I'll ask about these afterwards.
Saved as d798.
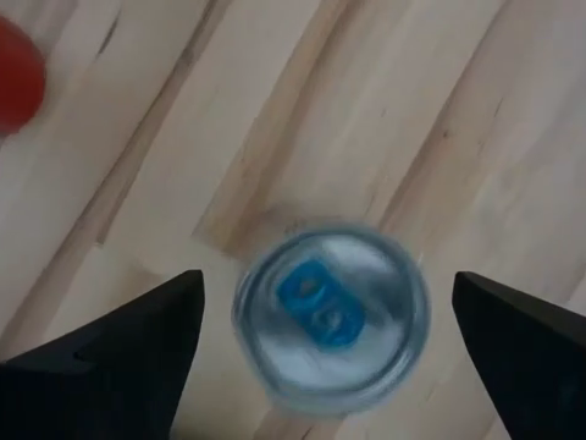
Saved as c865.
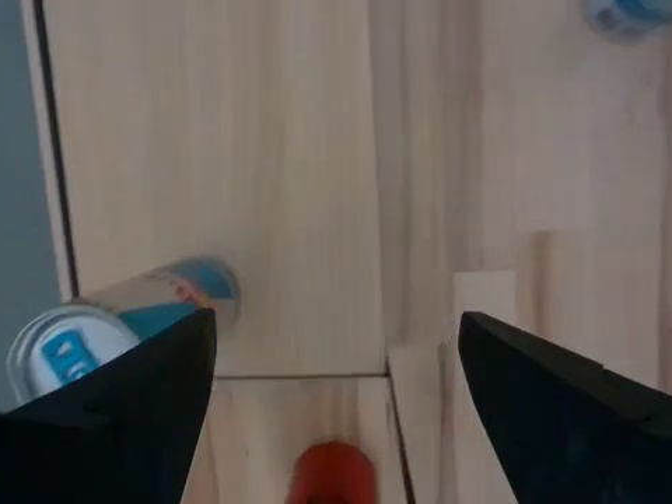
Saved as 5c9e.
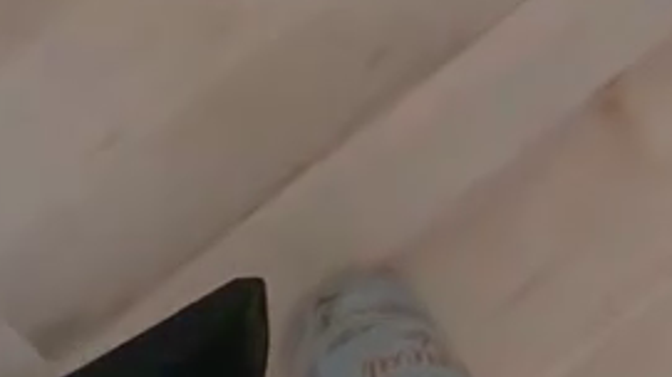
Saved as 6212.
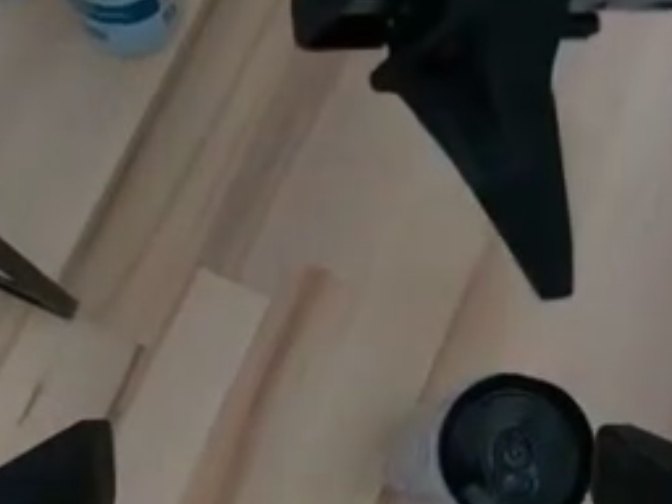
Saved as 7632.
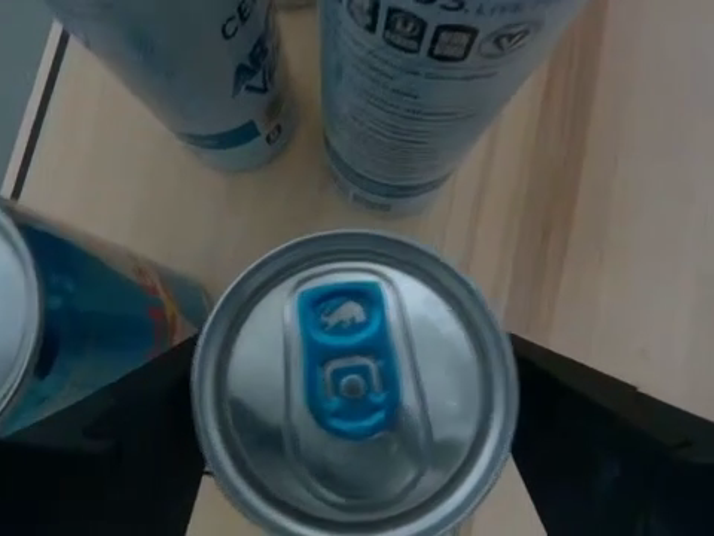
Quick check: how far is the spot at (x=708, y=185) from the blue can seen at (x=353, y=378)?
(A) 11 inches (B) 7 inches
A
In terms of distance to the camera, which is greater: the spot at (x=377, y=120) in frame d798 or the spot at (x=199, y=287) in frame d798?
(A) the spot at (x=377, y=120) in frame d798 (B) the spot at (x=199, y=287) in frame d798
A
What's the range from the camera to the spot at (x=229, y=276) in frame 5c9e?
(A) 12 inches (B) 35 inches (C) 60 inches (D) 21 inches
A
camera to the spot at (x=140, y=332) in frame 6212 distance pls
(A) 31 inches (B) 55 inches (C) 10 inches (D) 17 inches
D
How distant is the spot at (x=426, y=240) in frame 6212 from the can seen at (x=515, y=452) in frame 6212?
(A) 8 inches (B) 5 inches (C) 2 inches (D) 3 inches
A
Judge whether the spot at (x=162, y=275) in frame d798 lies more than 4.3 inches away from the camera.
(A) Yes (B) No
A
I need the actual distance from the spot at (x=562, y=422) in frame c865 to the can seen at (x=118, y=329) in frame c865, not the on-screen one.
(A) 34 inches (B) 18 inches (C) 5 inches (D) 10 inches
C
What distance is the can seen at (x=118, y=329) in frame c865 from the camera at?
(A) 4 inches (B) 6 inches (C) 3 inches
B
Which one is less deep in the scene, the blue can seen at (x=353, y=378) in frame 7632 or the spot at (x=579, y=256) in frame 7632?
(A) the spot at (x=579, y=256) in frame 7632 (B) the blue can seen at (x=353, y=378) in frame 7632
B
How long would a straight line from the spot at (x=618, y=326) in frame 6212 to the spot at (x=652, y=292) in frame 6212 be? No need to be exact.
1 inch.
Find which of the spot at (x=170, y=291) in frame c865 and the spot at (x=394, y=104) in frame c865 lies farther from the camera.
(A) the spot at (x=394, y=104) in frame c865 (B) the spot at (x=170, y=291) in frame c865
A
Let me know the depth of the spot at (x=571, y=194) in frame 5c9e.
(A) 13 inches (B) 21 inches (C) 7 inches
A
